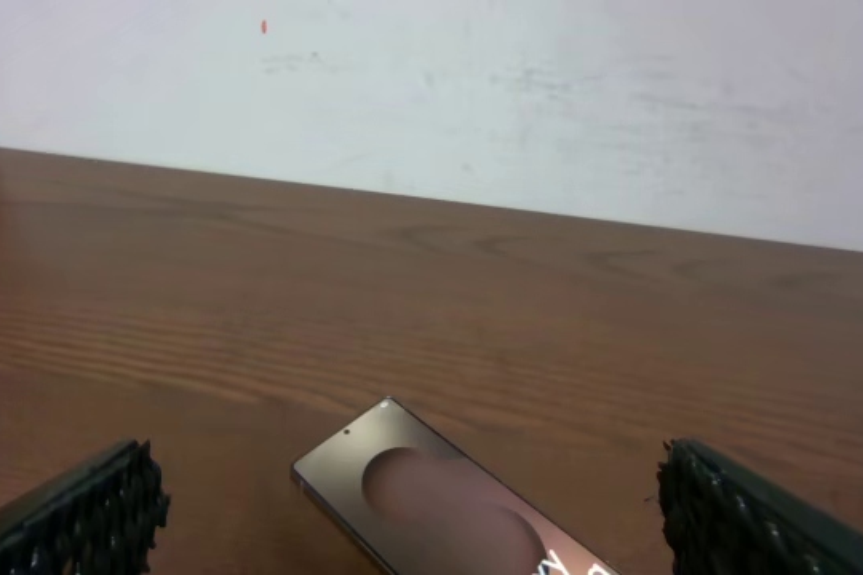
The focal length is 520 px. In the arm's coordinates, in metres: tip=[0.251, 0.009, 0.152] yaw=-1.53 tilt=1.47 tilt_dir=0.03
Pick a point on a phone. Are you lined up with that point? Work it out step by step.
Phone: at (438, 519)
Going straight down, the gripper lands: below the picture
Offset right in the picture ~ 0.033 m
Offset up in the picture ~ 0.093 m
Picture right, in the arm's axes = (cos(yaw), sin(yaw)) = (cos(-1.53), sin(-1.53)) = (0.041, -0.999)
Picture up, in the arm's axes = (-sin(yaw), cos(yaw)) = (0.999, 0.041)
Move = offset right * picture right + offset up * picture up = 0.033 * (0.041, -0.999) + 0.093 * (0.999, 0.041) = (0.094, -0.029) m
New position = tip + move = (0.251, 0.009) + (0.094, -0.029) = (0.345, -0.020) m
Distance to move = sqrt(0.094**2 + (-0.029)**2) = 0.098 m
Lined up (within 0.02 m)? 0.098 >= 0.02, so no
